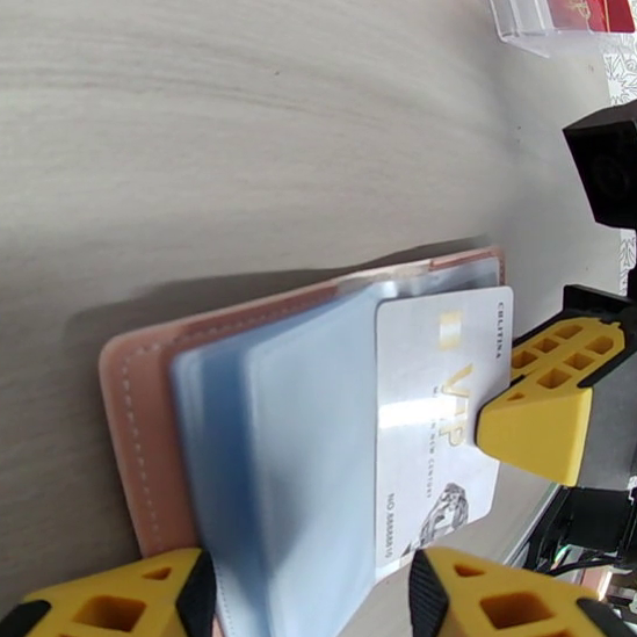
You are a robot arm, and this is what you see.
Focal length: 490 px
In the wrist camera's image, what's the vertical gap between the white credit card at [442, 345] and the gripper's pointing direction in inches? No need to be exact.
Up by 1 in

How far to go forward till I'm level with the white credit card in inches? No need to be exact.
Around 2 in

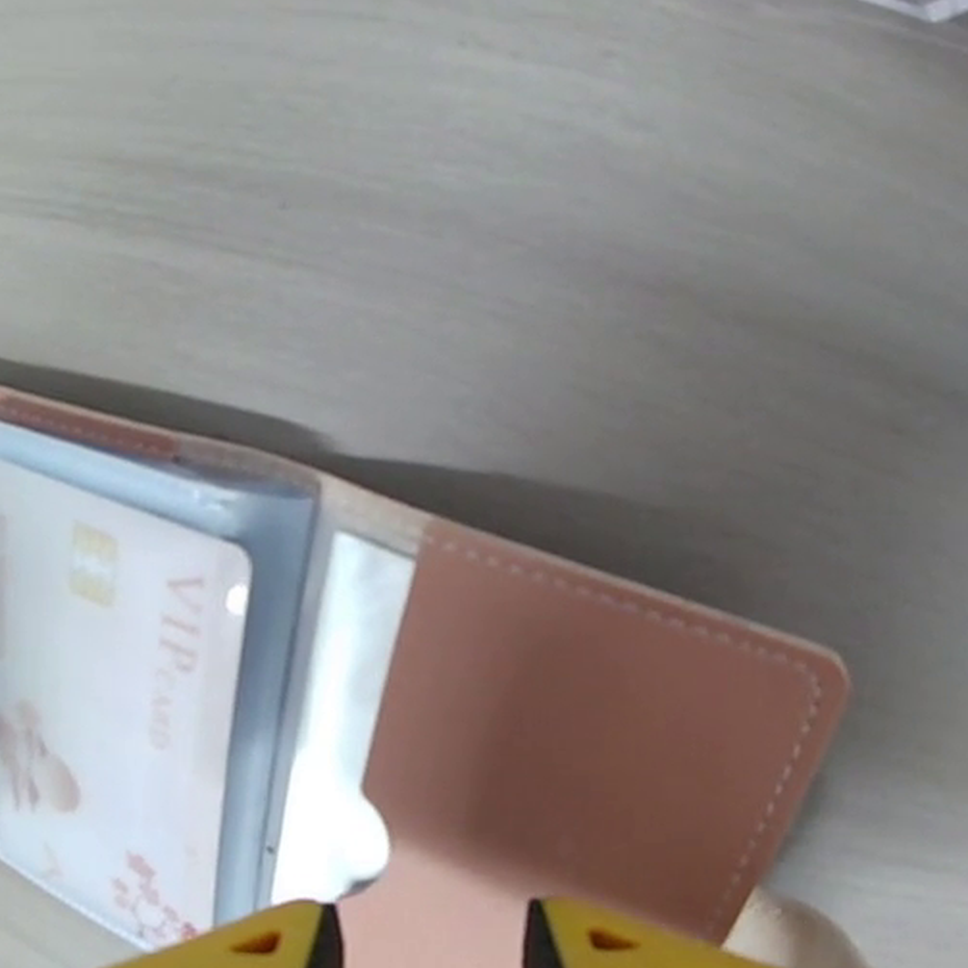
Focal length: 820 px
How far to go forward till I'm level with the card holder at [582, 732] in inches? No need to be exact.
Around 1 in

